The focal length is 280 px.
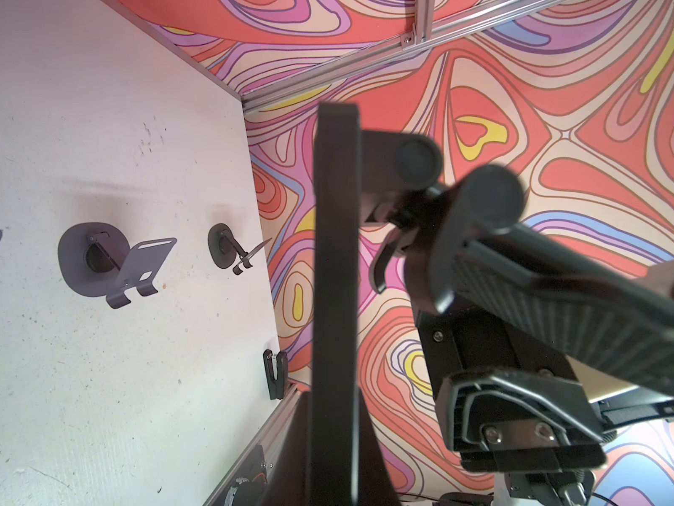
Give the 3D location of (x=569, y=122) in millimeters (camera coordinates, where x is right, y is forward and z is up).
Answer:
(457, 591, 241)

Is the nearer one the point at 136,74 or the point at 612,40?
the point at 136,74

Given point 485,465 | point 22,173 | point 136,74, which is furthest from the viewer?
point 136,74

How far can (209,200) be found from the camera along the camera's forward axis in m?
0.532

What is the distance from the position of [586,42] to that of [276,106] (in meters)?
0.665

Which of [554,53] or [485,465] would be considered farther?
[554,53]

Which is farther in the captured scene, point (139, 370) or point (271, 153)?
point (271, 153)

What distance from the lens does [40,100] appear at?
281 millimetres

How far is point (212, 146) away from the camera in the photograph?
560 millimetres

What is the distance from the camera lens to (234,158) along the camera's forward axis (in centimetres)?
63.1

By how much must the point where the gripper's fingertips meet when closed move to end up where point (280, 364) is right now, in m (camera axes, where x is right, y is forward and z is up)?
(-0.127, 0.555, -0.194)

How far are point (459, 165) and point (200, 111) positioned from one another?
55.8 centimetres

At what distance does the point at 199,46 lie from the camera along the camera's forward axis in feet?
1.766

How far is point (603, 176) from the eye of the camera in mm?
582

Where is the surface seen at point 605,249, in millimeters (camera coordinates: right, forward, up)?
(518, 589, 6)

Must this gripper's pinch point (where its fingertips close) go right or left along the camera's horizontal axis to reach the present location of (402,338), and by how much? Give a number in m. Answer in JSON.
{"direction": "right", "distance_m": 0.163}

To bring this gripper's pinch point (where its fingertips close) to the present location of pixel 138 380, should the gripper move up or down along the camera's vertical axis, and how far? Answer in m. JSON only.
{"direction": "down", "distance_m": 0.106}

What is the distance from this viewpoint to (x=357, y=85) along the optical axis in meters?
0.690

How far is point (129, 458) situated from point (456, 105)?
807 millimetres

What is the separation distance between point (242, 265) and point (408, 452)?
1.930ft

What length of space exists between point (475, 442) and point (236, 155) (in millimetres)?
653

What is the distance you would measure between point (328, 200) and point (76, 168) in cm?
40.3

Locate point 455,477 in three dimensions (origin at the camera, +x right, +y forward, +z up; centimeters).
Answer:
(27.3, 69.0, -49.0)

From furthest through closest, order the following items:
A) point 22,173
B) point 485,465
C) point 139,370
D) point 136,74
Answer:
point 136,74
point 139,370
point 22,173
point 485,465

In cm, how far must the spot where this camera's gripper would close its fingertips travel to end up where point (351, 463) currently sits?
4.2

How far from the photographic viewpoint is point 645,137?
56.4cm

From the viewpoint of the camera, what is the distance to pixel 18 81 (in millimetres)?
265
